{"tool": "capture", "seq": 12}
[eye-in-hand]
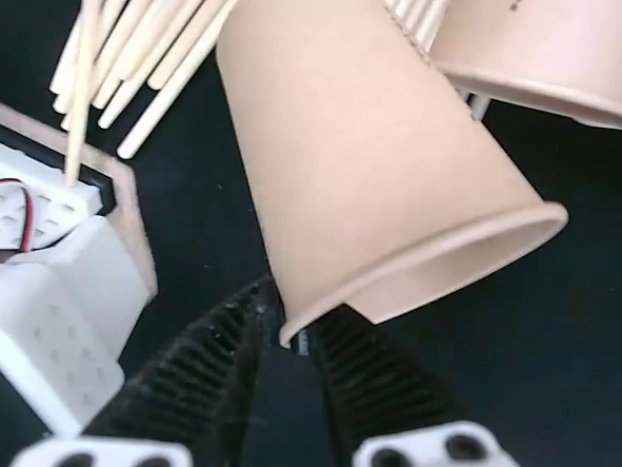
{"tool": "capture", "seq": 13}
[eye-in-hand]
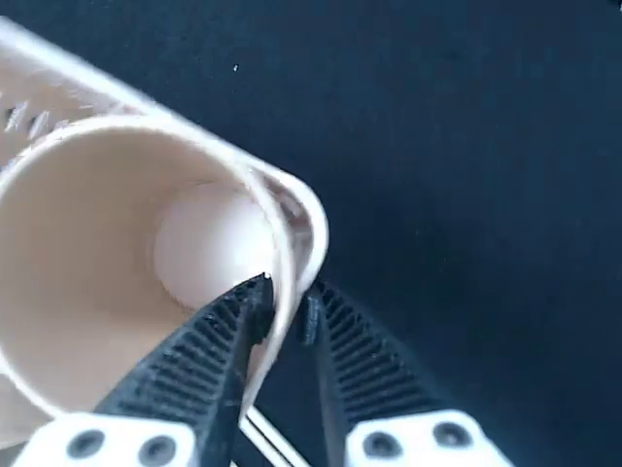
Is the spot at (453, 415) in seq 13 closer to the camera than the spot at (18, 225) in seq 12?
Yes

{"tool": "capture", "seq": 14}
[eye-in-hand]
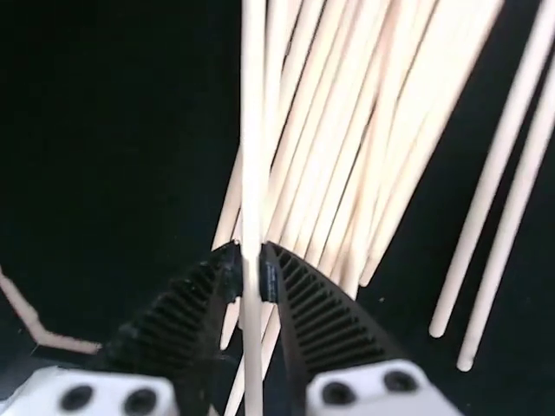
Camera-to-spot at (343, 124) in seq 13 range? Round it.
About 28 cm

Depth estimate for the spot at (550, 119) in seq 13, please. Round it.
About 29 cm

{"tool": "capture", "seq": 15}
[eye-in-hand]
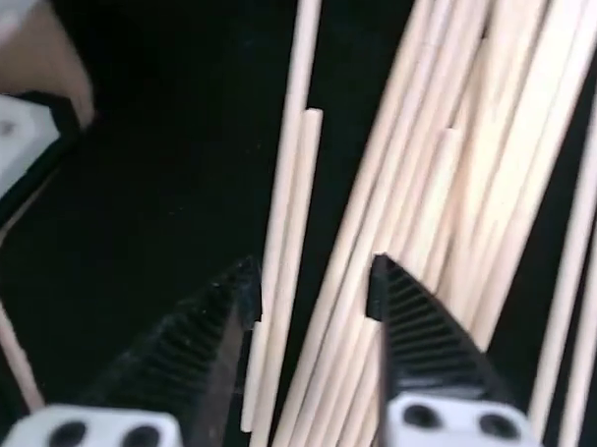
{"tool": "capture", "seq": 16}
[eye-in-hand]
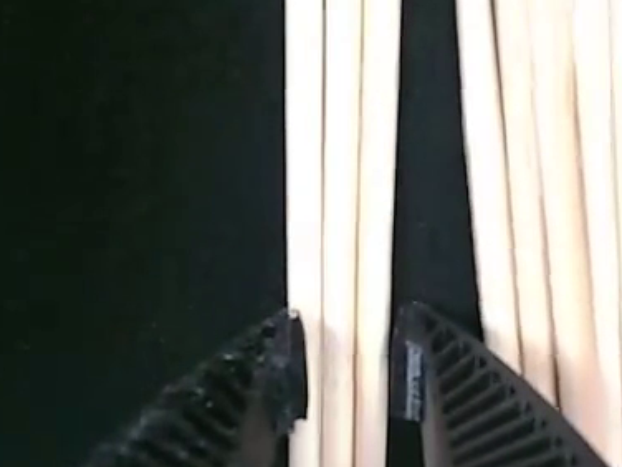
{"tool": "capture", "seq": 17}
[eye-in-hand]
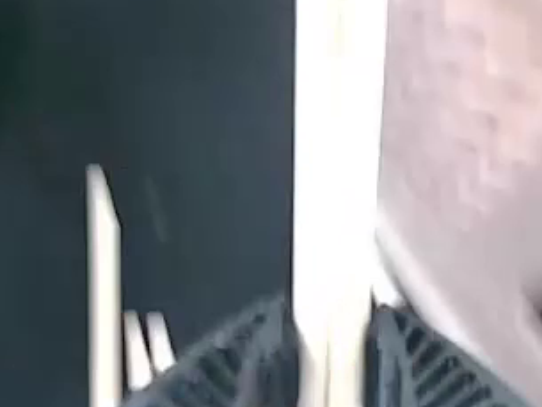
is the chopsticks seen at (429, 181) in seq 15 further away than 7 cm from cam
Yes

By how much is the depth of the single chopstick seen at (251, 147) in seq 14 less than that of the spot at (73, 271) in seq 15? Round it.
3 cm

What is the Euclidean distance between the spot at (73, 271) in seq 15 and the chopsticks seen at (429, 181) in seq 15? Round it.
About 12 cm

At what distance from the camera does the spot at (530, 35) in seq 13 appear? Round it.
About 29 cm

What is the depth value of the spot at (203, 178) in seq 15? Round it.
About 14 cm

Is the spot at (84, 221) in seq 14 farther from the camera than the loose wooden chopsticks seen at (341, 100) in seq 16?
Yes

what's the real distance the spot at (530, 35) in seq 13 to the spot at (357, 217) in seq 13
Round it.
About 17 cm

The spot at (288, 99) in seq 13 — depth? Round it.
About 28 cm

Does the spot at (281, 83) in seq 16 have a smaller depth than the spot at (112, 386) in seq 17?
Yes

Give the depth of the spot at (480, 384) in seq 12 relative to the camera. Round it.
About 26 cm

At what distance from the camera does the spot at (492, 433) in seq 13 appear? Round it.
About 27 cm

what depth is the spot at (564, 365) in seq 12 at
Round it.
About 26 cm

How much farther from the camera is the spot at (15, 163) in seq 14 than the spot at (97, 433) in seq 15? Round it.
6 cm

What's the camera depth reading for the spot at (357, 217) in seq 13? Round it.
About 27 cm

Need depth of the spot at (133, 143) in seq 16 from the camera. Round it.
About 12 cm

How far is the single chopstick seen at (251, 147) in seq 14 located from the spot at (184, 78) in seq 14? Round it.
About 3 cm

